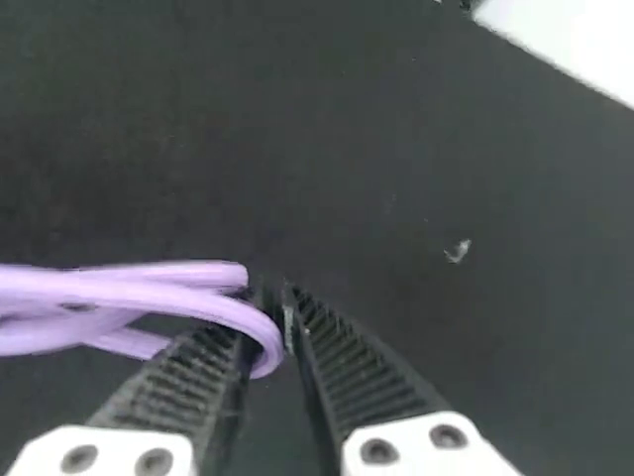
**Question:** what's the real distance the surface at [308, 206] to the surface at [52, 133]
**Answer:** 6.0 in

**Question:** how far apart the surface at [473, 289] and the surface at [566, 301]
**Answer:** 3.2 in

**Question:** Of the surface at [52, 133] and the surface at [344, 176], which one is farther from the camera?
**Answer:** the surface at [344, 176]

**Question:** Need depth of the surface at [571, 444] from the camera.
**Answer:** 12.5 in

